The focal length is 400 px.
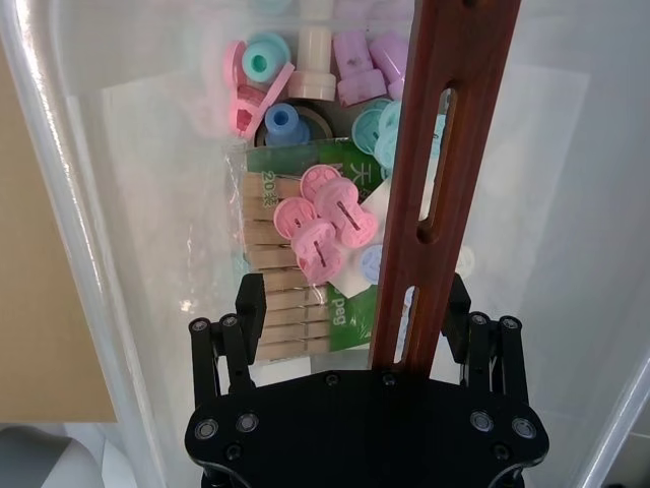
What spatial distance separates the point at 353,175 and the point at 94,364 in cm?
30.6

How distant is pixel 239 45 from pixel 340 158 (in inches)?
3.06

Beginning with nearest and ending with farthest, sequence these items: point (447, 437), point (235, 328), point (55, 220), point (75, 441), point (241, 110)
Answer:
point (447, 437) → point (235, 328) → point (241, 110) → point (55, 220) → point (75, 441)

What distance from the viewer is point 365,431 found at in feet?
0.347

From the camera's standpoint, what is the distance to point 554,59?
0.221 meters

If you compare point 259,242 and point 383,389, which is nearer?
point 383,389

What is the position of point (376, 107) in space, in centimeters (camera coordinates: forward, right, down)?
(21.5, 2.9, -7.4)

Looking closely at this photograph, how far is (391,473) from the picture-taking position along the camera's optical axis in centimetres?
9.6

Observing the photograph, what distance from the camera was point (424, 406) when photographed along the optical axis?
11.3 centimetres

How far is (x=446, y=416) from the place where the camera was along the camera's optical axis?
110 millimetres

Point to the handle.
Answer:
[447,122]

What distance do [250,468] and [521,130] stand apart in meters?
0.238

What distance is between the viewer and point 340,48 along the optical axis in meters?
0.209

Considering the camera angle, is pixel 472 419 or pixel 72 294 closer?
pixel 472 419

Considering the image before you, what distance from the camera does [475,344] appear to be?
14.4 cm

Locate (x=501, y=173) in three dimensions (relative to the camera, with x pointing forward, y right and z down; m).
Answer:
(0.259, 0.116, -0.046)

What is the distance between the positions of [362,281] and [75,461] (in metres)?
0.430

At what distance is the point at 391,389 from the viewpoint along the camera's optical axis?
118 millimetres
